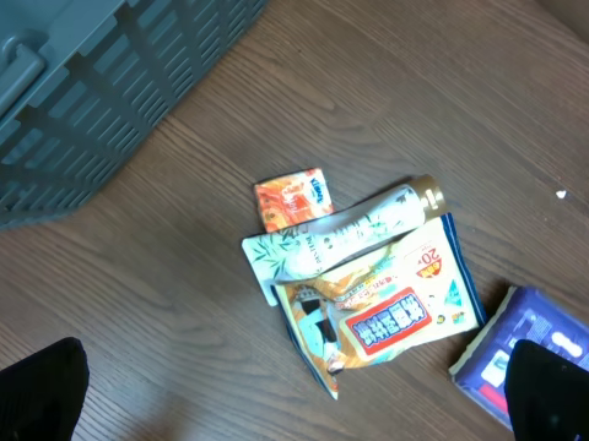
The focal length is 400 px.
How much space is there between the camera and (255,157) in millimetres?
442

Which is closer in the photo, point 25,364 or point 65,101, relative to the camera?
point 25,364

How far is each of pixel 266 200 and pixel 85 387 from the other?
326 millimetres

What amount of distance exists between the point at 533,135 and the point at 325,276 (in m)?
0.304

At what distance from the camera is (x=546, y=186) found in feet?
1.556

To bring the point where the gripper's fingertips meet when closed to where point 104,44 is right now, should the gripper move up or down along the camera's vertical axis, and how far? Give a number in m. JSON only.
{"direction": "up", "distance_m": 0.130}

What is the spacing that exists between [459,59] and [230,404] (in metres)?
0.475

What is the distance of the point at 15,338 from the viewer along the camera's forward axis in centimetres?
41.3

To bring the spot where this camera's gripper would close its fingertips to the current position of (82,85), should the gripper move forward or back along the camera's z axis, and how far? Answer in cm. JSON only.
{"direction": "forward", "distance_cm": 14.3}

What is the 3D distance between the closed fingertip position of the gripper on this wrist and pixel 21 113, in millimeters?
193

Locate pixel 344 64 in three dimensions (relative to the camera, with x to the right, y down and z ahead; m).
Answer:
(0.057, -0.179, 0.455)

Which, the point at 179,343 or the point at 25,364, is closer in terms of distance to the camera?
the point at 25,364

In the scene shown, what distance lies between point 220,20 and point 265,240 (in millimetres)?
211

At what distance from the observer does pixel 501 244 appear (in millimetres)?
467

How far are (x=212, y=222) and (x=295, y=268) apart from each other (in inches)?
4.11

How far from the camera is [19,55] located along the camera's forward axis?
18.2cm

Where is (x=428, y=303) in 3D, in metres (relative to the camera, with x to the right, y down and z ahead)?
(0.140, 0.087, 0.416)

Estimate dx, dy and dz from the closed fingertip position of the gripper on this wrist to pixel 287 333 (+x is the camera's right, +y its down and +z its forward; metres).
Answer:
(-0.006, 0.092, 0.345)

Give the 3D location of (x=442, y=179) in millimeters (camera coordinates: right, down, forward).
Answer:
(171, -48, 462)

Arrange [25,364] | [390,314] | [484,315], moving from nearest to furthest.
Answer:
[25,364] < [390,314] < [484,315]

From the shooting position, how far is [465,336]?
1.507ft

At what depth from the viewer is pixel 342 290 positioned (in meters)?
0.425

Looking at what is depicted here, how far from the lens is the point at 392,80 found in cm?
46.0

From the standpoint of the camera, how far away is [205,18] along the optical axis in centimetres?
30.5

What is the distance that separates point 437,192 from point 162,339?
33.1 cm

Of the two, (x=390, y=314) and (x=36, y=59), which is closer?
(x=36, y=59)

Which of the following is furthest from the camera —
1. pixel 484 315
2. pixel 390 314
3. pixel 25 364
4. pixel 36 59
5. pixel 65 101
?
pixel 484 315
